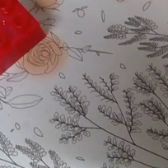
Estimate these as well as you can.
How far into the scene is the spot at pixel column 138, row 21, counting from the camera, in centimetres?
approx. 20.3 centimetres
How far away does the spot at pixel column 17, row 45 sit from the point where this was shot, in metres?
approx. 0.189 metres
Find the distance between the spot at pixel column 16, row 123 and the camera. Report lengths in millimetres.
approx. 195 millimetres
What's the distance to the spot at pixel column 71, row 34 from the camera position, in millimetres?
approx. 205 millimetres
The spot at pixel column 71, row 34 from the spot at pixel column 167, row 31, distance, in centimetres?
approx. 6.0 centimetres
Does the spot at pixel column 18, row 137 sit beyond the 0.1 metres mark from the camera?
yes
